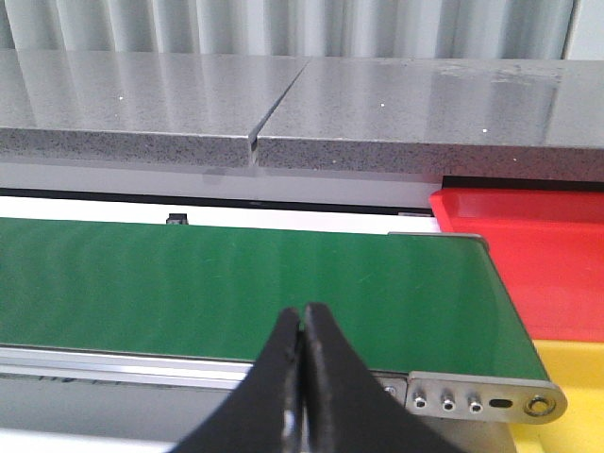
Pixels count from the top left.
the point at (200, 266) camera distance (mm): 340
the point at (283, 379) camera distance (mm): 81
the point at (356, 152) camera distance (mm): 524
